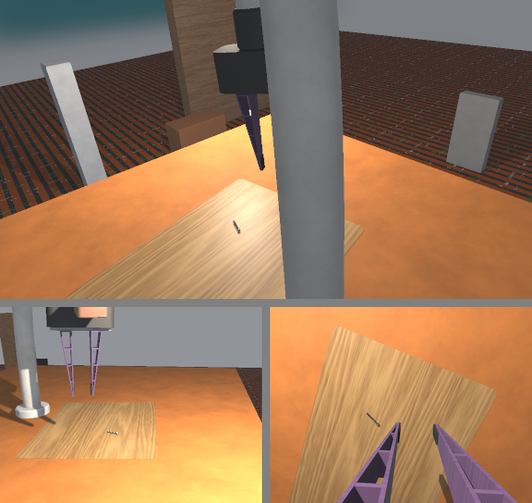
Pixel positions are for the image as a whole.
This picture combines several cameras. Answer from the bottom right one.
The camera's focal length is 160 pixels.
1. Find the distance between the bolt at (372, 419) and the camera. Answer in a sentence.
Relative to the camera, the bolt at (372, 419) sits at a depth of 26.2 centimetres.
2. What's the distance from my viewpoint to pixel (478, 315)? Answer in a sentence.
Measured from the camera, pixel (478, 315) is 22.6 centimetres away.
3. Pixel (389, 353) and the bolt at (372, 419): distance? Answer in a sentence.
Between pixel (389, 353) and the bolt at (372, 419), the distance is 10.7 centimetres.
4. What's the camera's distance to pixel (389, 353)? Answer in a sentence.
In camera coordinates, pixel (389, 353) has a depth of 23.9 centimetres.
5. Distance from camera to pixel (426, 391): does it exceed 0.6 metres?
No
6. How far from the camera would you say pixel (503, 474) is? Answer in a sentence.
The distance from the camera to pixel (503, 474) is 29.4 centimetres.
